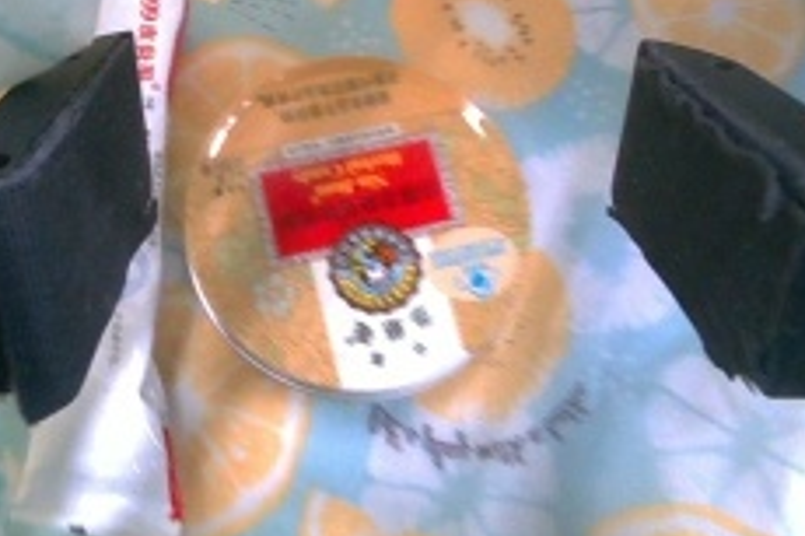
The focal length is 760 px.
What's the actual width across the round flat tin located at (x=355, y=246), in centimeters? roughly 6.8cm
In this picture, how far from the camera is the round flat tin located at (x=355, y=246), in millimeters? The depth is 150mm.
